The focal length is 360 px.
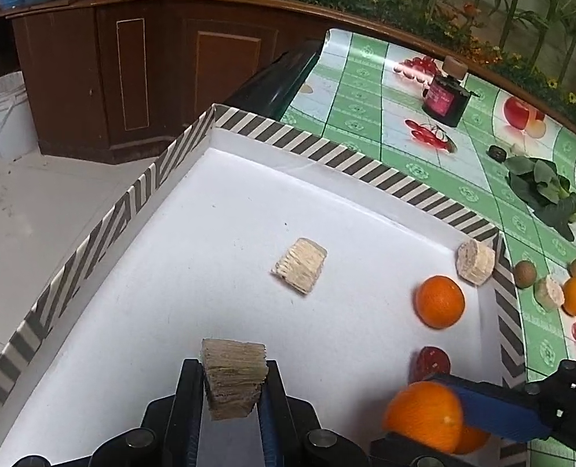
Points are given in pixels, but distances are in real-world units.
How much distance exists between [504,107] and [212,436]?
0.619m

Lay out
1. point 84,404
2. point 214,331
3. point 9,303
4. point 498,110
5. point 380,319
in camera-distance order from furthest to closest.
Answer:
point 9,303, point 498,110, point 380,319, point 214,331, point 84,404

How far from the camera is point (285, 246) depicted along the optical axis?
0.205 metres

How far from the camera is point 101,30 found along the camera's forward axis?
0.981 m

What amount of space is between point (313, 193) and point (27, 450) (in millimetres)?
222

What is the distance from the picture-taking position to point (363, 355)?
170 millimetres

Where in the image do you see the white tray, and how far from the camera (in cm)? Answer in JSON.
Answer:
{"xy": [174, 279], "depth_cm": 16.9}

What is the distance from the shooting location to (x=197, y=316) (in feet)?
0.523

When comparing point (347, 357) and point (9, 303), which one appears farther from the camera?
point (9, 303)

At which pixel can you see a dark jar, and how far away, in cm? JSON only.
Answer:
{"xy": [444, 96], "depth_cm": 42.3}

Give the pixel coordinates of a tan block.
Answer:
(548, 293)

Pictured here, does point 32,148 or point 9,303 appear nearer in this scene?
point 9,303

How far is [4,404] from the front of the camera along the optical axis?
8.9cm

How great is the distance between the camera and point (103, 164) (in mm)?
1388

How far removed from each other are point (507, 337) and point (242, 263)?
0.536ft

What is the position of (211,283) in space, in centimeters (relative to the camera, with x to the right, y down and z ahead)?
(-3.8, 2.5, 17.4)

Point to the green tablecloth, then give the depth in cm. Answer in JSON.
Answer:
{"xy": [382, 99], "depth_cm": 44.5}

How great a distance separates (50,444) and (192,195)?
0.158m

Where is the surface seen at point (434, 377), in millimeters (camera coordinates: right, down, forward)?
(62, 55, 128)

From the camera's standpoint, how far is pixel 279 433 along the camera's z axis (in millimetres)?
77

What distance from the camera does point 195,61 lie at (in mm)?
1205
